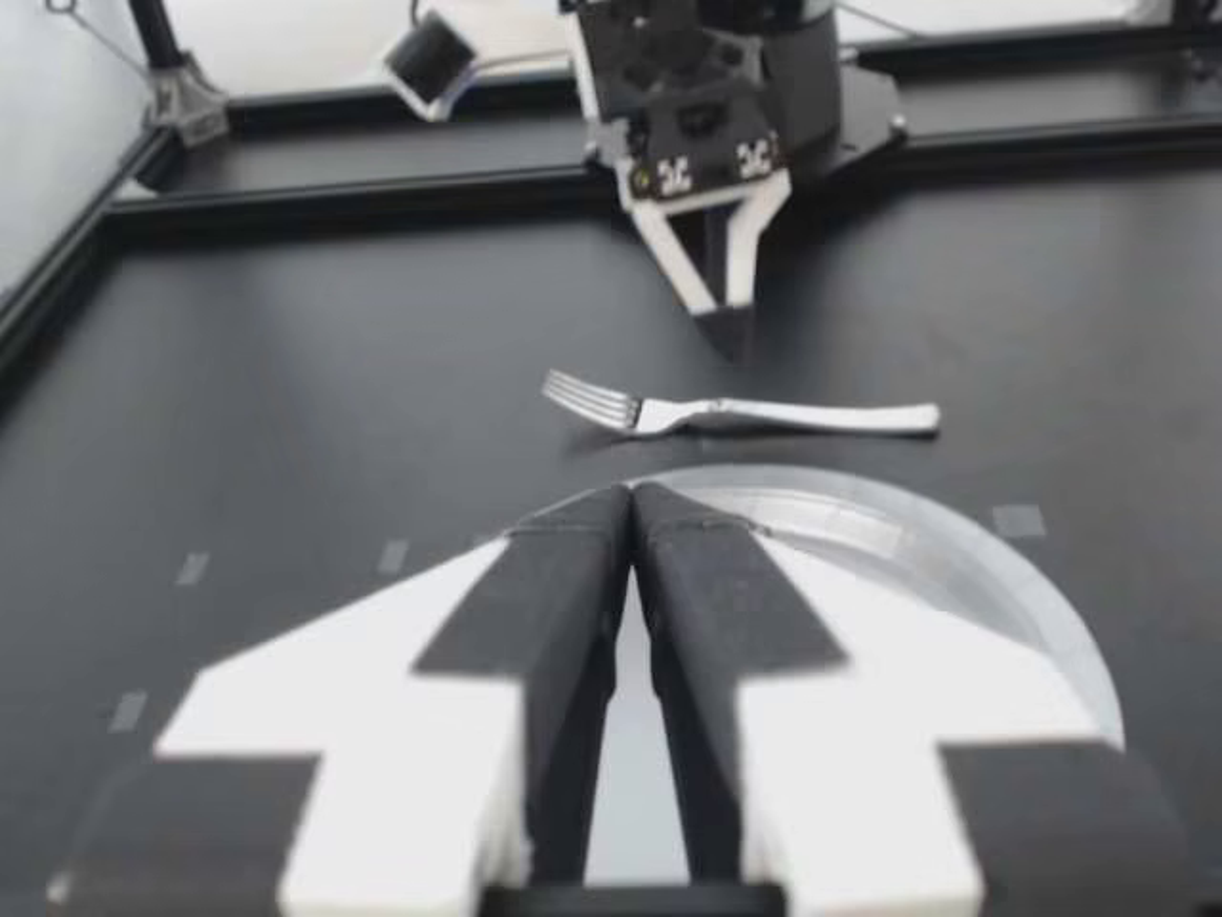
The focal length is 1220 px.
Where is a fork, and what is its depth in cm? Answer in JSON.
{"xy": [745, 409], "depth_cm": 55.8}
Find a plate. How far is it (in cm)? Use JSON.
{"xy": [917, 545], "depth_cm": 46.7}
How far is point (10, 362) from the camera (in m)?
0.682
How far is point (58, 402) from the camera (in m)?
0.646
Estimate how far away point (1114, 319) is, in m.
0.594
